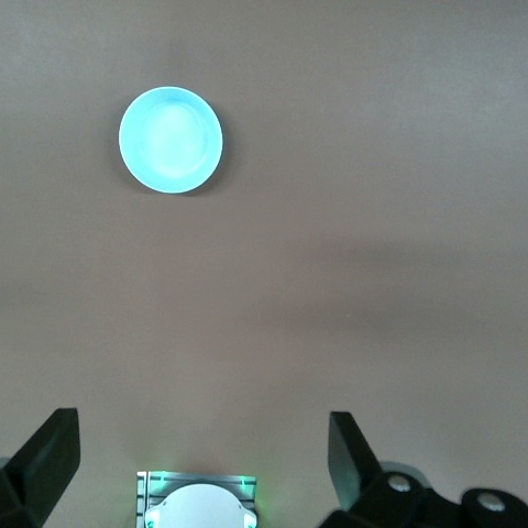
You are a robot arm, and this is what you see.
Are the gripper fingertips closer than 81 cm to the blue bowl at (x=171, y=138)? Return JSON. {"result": true}
